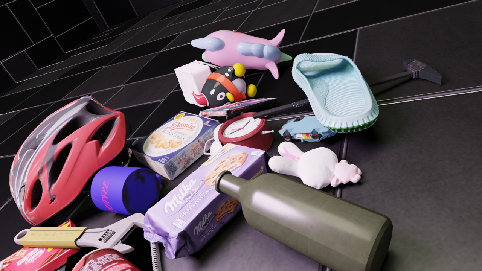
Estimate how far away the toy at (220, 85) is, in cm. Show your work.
Edge pixels: (194, 98), (254, 84)
Real span: about 13.8 cm
Span in the image = sqrt((254 - 194)^2 + (98 - 84)^2) = 62 px
Focal length: about 350 px
Depth = focal length * real span / span in the image = 350 * 13.8 / 62 = 77.9 cm
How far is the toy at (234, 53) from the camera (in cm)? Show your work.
Edge pixels: (202, 58), (291, 57)
Real span: about 22.0 cm
Span in the image = sqrt((291 - 202)^2 + (58 - 57)^2) = 89 px
Depth = focal length * real span / span in the image = 350 * 22.0 / 89 = 86.5 cm
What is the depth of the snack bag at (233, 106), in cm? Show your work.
Edge pixels: (200, 116), (276, 99)
Real span: about 15.6 cm
Span in the image = sqrt((276 - 200)^2 + (116 - 99)^2) = 78 px
Depth = focal length * real span / span in the image = 350 * 15.6 / 78 = 70.0 cm
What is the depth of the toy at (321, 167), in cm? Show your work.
Edge pixels: (277, 147), (359, 180)
Real span: about 12.5 cm
Span in the image = sqrt((359 - 277)^2 + (180 - 147)^2) = 88 px
Depth = focal length * real span / span in the image = 350 * 12.5 / 88 = 49.7 cm
